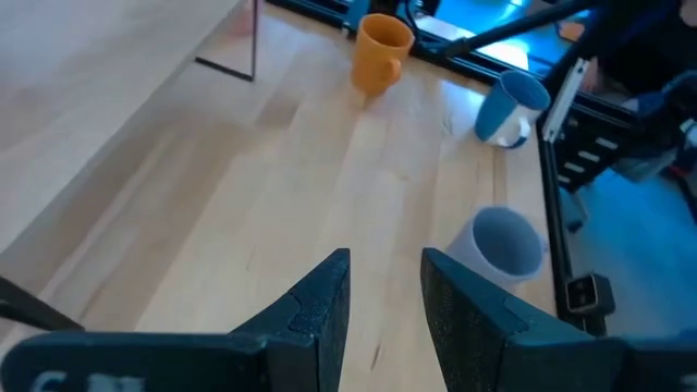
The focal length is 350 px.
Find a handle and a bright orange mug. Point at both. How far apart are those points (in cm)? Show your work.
Handle: pixel (524, 134), depth ≈ 54.6 cm
Bright orange mug: pixel (386, 36), depth ≈ 59.1 cm
Difference in the image plane ≈ 27.3 cm
Depth difference = 59.1 − 54.6 = 4.5 cm
Total distance = √(difference in the image plane² + depth difference²) = √(27.3² + 4.5²) = 27.7 cm
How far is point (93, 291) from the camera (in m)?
0.344
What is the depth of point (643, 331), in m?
1.607
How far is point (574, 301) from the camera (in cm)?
46.0
